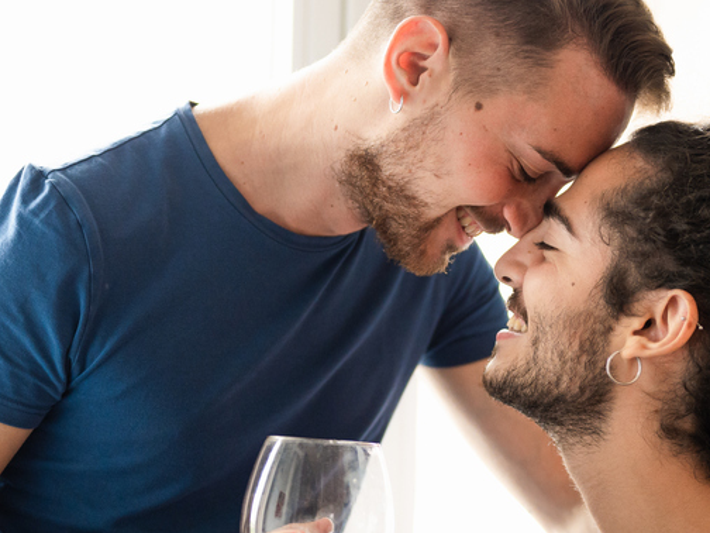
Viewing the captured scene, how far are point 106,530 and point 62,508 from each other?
0.05 metres

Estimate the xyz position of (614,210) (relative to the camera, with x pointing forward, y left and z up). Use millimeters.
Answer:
(1467, -260, 56)

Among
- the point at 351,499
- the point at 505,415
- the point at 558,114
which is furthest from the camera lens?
the point at 505,415

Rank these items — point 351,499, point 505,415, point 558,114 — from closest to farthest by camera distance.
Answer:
point 351,499
point 558,114
point 505,415

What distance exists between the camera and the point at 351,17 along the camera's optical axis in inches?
91.6

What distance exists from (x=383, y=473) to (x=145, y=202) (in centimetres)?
49

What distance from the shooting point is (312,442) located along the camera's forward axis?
1299 mm

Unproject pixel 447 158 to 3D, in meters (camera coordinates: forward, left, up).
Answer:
(1.63, -0.10, 0.12)

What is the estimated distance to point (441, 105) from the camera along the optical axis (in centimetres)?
162

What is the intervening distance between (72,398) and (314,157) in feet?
1.26

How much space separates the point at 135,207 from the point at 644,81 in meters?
0.58

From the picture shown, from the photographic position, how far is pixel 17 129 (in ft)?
7.28

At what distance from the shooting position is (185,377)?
5.42 feet

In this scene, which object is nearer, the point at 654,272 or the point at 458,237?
the point at 654,272

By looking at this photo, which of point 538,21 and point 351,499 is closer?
point 351,499

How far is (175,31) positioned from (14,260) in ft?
2.68

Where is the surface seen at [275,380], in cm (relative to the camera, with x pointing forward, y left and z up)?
(172, 9, -13)

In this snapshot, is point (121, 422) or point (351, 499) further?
point (121, 422)

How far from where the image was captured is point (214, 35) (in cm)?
232

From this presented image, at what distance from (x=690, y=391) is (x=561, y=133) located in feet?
1.07

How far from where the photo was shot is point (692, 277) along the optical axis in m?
1.40

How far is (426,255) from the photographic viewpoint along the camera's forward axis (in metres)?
1.72

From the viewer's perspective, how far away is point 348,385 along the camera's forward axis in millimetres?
1801
